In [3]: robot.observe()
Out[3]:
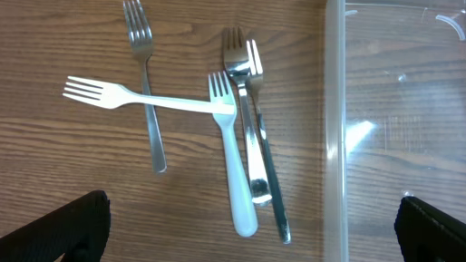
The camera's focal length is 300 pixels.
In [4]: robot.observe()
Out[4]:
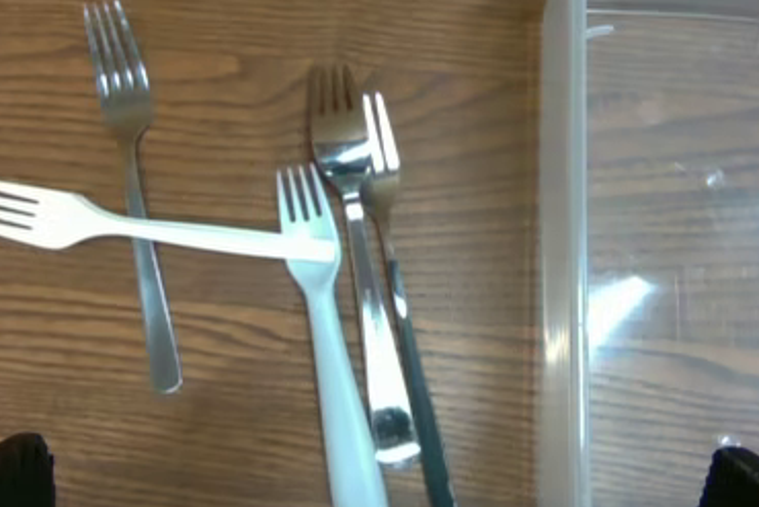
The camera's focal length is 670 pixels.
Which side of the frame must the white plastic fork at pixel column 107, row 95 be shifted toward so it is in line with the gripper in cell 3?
right

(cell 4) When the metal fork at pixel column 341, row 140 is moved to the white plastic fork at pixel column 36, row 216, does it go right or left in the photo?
left

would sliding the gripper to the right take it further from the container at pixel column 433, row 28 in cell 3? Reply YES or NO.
NO

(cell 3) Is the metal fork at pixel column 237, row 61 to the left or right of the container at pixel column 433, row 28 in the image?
left

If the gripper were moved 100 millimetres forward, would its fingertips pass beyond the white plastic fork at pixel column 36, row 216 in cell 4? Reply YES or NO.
NO

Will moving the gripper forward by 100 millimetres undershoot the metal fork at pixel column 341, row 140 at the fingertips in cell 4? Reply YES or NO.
YES

